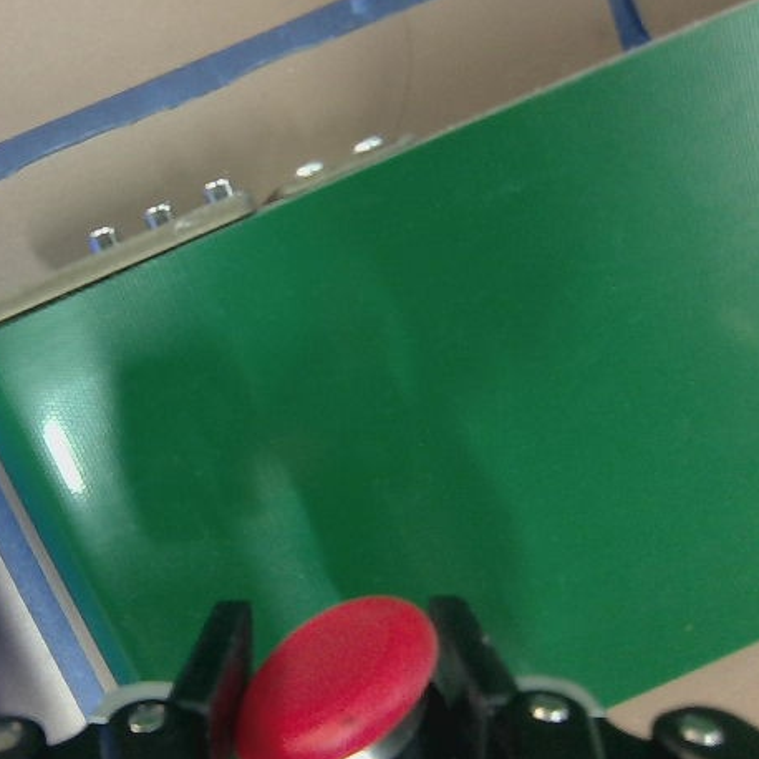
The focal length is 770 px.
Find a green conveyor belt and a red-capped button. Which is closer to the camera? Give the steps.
Green conveyor belt: at (489, 370), depth ≈ 17.9 cm
Red-capped button: at (348, 673), depth ≈ 13.4 cm
Compare the depths: 13.4 < 17.9
Answer: red-capped button
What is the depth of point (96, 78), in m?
0.229
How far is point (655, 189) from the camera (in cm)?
17.5
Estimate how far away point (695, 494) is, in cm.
18.6
